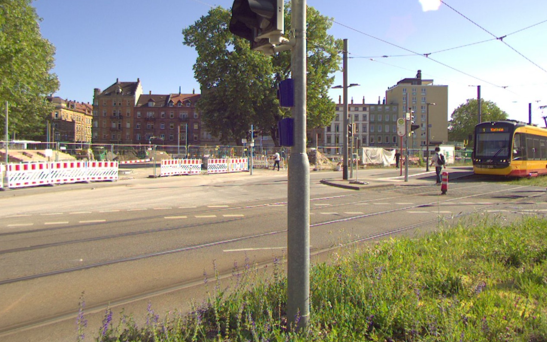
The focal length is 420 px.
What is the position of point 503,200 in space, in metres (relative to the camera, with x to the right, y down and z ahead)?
(7.00, 0.84, 13.68)

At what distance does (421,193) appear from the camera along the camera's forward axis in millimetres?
15458

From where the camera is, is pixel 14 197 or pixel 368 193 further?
pixel 368 193

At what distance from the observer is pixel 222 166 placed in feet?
104

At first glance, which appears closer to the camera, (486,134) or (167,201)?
(167,201)

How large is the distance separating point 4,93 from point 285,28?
3464 centimetres

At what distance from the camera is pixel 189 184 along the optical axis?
1854 cm

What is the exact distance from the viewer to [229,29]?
317 cm

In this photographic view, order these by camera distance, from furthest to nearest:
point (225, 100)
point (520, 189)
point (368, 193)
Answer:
point (225, 100) > point (520, 189) > point (368, 193)

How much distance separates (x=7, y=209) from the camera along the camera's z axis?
10.1 meters

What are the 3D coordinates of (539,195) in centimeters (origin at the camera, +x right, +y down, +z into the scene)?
(904, 77, 1536)

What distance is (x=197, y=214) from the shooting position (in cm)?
953

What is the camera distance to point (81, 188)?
1672 cm

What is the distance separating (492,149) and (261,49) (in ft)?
86.1

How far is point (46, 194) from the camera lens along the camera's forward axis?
14178mm

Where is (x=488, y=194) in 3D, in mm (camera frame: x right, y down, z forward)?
(7470, 748, 15578)

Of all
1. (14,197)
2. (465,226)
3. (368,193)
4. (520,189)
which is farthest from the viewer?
(520,189)

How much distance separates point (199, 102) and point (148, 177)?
35013mm

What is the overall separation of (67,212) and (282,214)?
5131 mm

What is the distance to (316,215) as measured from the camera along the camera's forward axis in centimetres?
988

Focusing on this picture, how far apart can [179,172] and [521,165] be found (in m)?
21.0

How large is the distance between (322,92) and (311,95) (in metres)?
1.76
